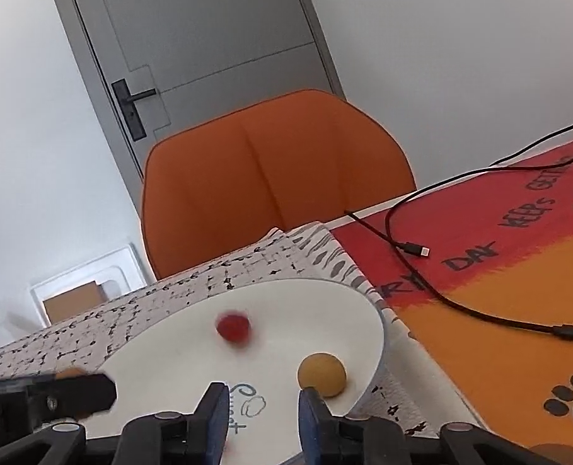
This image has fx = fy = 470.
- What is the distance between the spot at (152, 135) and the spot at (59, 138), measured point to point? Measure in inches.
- 14 in
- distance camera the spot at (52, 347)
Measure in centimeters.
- 47 cm
